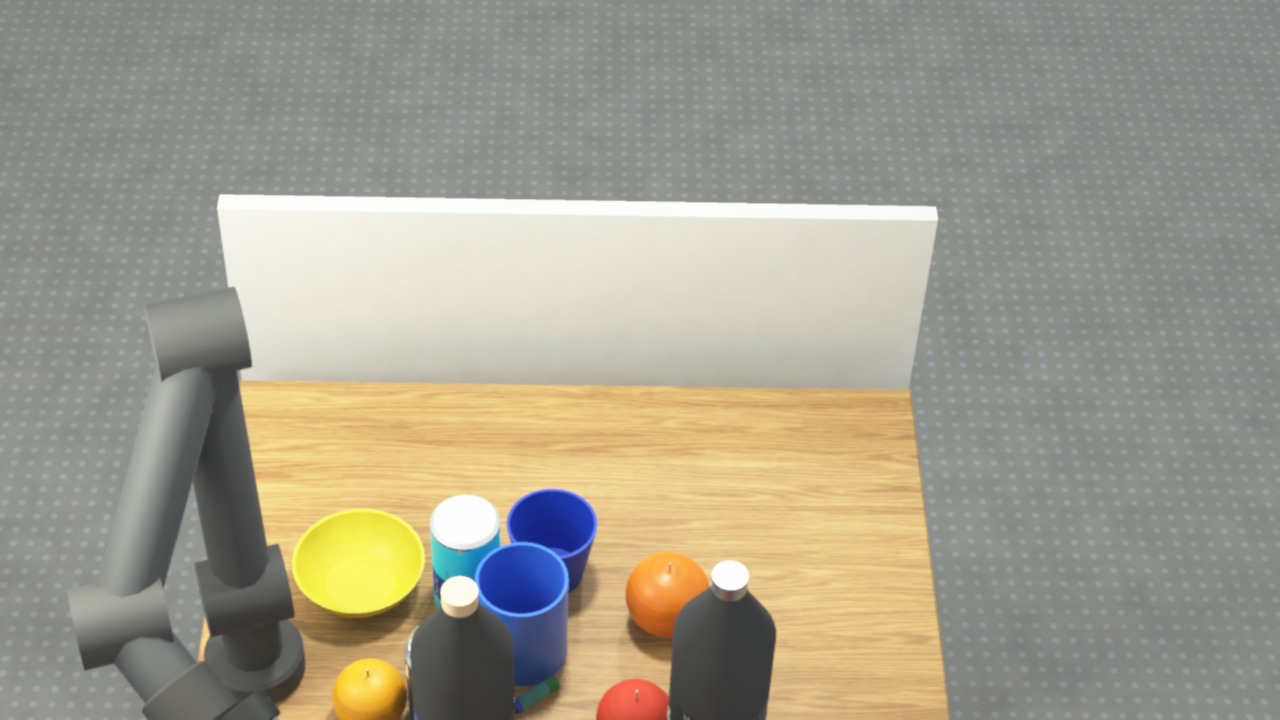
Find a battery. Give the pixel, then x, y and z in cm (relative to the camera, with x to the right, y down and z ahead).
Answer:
[536,694], at (-9.8, 31.6, 218.0)

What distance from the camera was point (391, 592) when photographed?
2.27m

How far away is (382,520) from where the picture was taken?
7.523 feet

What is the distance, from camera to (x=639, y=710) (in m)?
2.11

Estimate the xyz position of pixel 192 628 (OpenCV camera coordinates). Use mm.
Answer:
(-652, 391, 3358)

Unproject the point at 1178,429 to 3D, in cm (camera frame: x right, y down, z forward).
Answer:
(86.0, 11.1, 368.4)

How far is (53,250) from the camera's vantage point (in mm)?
3881

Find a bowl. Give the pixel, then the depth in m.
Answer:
[358,562], 2.293 m

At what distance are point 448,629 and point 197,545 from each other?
1.64 metres

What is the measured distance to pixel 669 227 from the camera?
2382 mm

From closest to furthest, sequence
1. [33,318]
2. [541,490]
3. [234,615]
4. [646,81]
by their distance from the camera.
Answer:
[234,615], [541,490], [33,318], [646,81]

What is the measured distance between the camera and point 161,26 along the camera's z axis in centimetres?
429.3

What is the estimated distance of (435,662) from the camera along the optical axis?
1914mm

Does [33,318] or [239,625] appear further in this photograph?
[33,318]

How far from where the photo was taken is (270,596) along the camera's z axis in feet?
6.84

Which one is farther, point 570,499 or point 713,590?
point 570,499

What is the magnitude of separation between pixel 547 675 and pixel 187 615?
1.31 meters

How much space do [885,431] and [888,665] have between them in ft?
0.99

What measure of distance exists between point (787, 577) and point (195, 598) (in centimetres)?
136.3
